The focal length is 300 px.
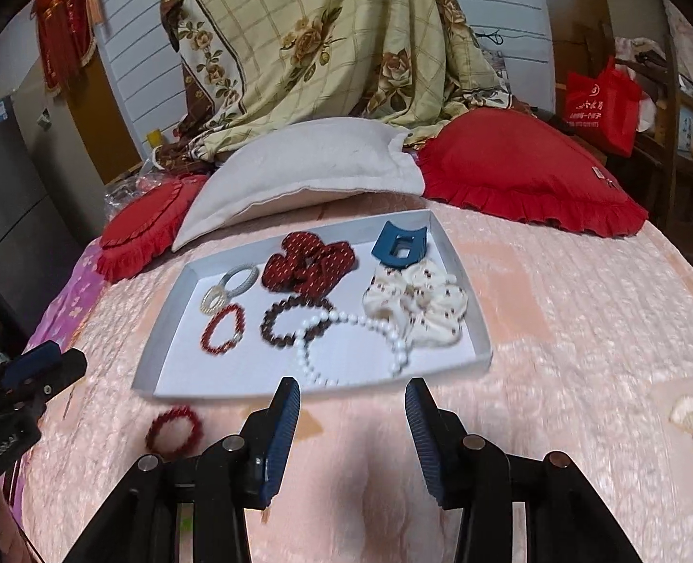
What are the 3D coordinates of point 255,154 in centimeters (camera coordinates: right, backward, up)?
(-14.9, -44.4, 21.2)

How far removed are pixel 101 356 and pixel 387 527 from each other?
1.473 feet

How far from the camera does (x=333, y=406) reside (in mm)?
218

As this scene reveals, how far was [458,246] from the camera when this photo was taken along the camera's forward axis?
0.32 meters

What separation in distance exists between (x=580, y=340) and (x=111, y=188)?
1.21 metres

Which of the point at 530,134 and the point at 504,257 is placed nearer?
the point at 504,257

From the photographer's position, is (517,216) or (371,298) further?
(517,216)

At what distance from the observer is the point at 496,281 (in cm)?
27.6

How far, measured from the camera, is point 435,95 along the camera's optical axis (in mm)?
756

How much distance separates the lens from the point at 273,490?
0.07m

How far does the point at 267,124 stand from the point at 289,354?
2.555 feet

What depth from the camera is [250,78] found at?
0.79 meters

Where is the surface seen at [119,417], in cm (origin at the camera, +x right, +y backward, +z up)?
(-26.4, -24.1, -14.9)

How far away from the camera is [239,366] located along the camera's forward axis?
0.27m

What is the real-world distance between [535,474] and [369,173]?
0.37 metres

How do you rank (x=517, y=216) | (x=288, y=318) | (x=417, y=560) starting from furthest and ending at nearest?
(x=517, y=216) > (x=288, y=318) > (x=417, y=560)

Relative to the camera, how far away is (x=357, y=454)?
0.19 meters

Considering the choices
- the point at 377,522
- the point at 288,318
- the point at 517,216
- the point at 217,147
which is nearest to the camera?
the point at 377,522

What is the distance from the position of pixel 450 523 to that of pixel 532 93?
4.253ft

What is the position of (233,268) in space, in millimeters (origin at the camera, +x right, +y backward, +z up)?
(-153, -383, 19)

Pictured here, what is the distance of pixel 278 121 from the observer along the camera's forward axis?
779 millimetres

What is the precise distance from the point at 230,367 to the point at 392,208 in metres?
0.30

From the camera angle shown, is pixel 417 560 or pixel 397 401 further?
pixel 397 401
